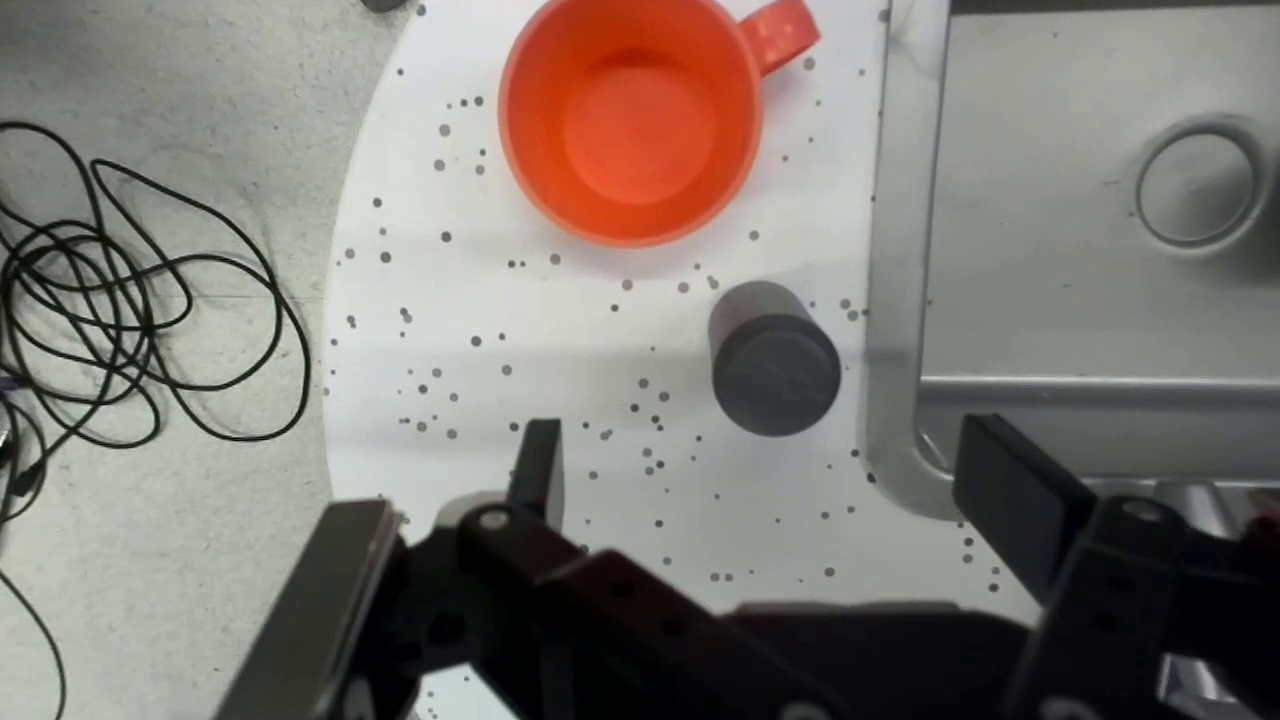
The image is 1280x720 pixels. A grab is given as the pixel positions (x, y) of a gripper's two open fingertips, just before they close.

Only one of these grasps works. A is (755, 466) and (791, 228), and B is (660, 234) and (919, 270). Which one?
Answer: A

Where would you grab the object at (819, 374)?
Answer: [[674, 386], [861, 310]]

